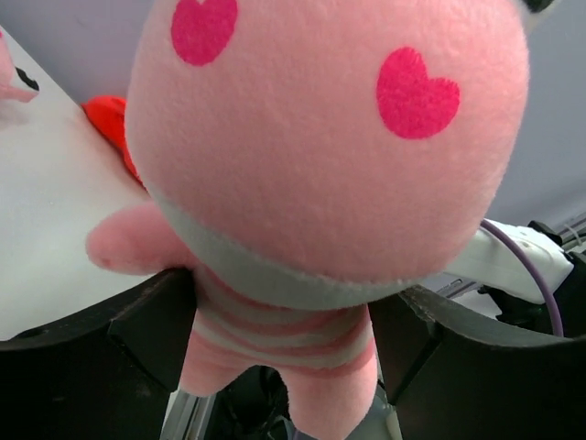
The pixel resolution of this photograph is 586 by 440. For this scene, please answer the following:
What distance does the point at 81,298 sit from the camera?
0.36 metres

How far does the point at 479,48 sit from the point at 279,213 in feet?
0.16

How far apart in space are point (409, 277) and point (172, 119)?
0.204 ft

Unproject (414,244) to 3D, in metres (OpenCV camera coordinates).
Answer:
(0.026, 0.004, 0.078)

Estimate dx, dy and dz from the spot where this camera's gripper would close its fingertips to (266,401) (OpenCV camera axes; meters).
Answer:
(-0.027, 0.187, 0.262)

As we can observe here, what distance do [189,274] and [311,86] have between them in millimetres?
92

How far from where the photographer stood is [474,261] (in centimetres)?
32.1

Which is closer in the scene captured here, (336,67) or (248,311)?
(336,67)

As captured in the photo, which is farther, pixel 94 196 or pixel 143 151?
pixel 94 196

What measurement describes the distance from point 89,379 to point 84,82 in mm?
644

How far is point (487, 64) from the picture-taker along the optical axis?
65mm

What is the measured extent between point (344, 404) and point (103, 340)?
10.5cm

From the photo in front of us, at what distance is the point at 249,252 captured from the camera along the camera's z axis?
7.8 cm

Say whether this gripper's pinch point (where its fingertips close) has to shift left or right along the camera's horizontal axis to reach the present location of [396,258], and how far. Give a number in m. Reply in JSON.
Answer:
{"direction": "right", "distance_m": 0.028}

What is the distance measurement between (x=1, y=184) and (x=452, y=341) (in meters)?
0.44

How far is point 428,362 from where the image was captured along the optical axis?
0.08 m

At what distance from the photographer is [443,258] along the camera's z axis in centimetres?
8.3

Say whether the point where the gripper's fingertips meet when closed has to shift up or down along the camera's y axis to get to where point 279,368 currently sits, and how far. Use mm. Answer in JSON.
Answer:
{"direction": "down", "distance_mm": 42}

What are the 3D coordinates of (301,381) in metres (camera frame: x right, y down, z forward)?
(0.002, 0.063, 0.145)

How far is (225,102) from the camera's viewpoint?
0.220 feet

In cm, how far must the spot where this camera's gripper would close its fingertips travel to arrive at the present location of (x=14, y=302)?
28.9

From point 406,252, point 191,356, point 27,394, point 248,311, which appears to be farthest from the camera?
point 191,356

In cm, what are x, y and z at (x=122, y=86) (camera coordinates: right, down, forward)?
(-28.2, -22.5, 57.7)

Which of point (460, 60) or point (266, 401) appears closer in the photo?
point (460, 60)

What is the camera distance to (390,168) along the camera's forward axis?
7.0 centimetres

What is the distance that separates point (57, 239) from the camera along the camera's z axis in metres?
0.38

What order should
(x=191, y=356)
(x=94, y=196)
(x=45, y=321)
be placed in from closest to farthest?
(x=191, y=356) < (x=45, y=321) < (x=94, y=196)
